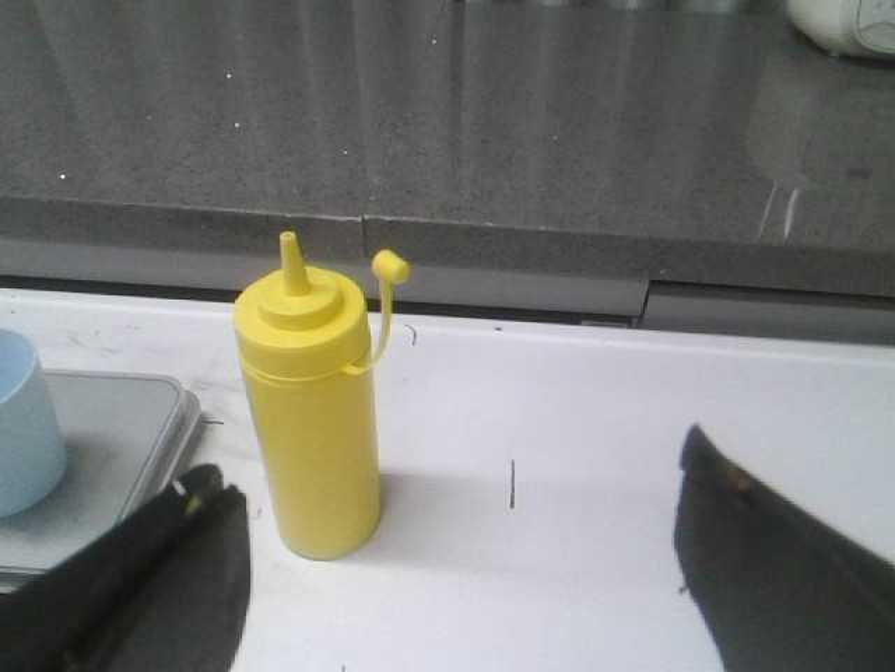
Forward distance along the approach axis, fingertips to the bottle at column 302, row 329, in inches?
That'd be 7.1 in.

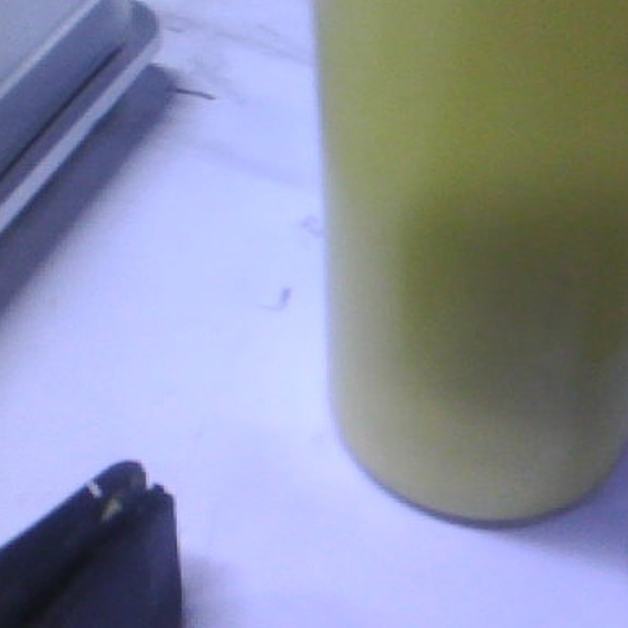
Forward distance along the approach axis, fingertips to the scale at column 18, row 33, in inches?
That'd be 3.6 in.

